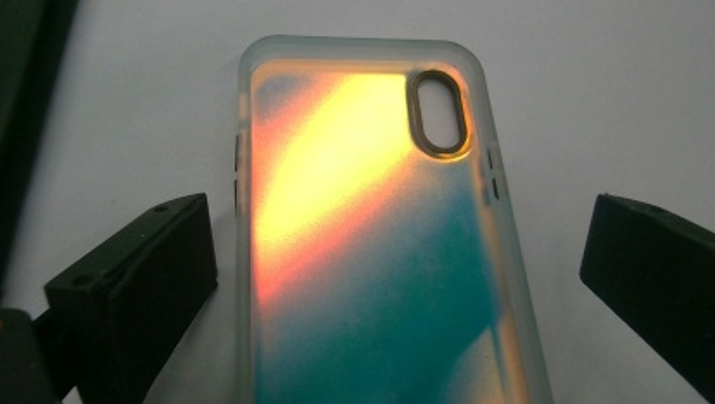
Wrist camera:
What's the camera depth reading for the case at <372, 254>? 105 mm.
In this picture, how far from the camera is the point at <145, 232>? 65 mm.
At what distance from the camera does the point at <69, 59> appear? 107 mm.
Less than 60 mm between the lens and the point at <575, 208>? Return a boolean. False
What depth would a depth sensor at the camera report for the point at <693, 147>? 139 mm.
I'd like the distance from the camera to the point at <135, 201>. 98 mm.
